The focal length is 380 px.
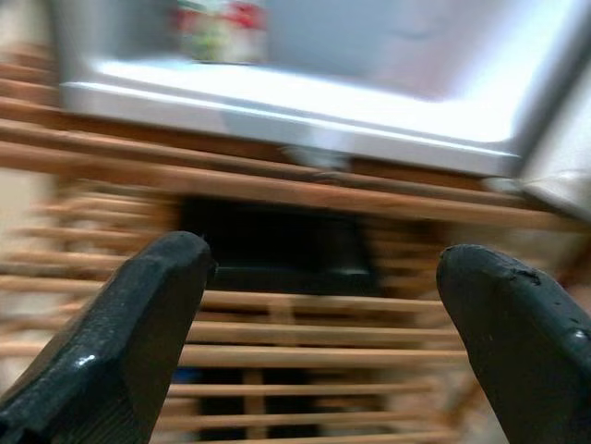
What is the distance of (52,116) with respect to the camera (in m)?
0.28

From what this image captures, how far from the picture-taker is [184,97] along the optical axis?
281 millimetres

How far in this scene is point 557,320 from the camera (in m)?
0.06

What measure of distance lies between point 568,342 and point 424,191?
0.26m

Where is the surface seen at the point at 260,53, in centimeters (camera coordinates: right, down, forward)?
(-3.5, -16.3, 37.1)

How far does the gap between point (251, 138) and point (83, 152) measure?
0.12 meters

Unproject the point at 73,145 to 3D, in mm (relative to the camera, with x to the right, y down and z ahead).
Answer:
(-148, -48, 247)

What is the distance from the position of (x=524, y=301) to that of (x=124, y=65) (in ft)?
0.94

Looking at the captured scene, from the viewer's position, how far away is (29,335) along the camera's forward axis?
336 millimetres

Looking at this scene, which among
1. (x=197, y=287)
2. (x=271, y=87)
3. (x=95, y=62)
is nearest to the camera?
(x=197, y=287)

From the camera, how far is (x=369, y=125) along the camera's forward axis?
312 mm

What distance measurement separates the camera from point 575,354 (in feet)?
0.19

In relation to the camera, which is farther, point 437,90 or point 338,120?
point 437,90

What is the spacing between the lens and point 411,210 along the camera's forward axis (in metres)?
0.28

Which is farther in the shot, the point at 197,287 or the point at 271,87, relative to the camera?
the point at 271,87

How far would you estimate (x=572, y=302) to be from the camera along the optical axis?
6.8 cm

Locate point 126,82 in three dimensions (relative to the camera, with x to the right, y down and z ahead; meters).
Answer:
(-0.123, -0.098, 0.270)

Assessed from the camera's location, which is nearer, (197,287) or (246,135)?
(197,287)

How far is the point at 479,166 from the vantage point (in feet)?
1.12

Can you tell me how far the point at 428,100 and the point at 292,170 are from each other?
0.713 ft

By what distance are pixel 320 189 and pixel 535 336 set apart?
0.20 meters

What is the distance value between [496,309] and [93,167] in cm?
24.2

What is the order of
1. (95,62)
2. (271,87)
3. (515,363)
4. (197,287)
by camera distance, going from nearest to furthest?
(515,363), (197,287), (95,62), (271,87)
